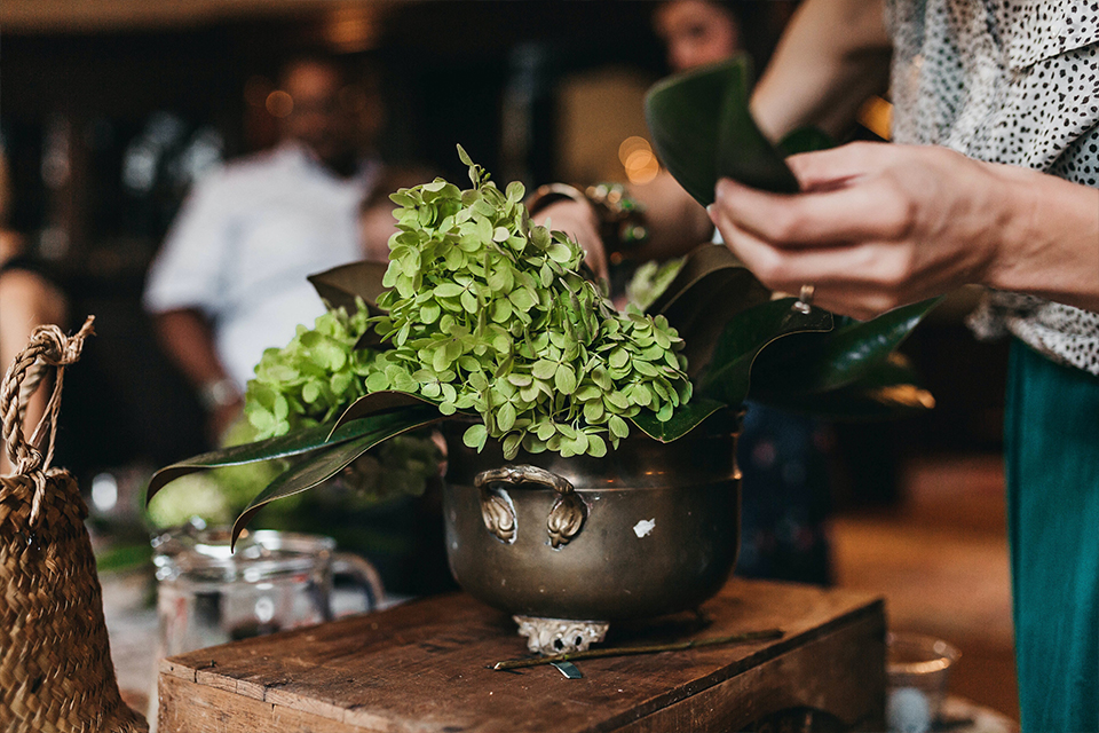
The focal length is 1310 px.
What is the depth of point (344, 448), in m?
0.888
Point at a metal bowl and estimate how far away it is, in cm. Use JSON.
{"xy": [597, 525], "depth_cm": 87.5}
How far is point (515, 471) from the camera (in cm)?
86.1
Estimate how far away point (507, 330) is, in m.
0.830
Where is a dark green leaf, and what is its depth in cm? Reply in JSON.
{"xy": [287, 444], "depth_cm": 88.8}
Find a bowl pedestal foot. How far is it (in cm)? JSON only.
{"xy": [560, 633], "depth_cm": 90.1}
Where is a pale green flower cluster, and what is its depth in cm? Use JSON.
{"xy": [514, 325], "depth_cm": 82.8}
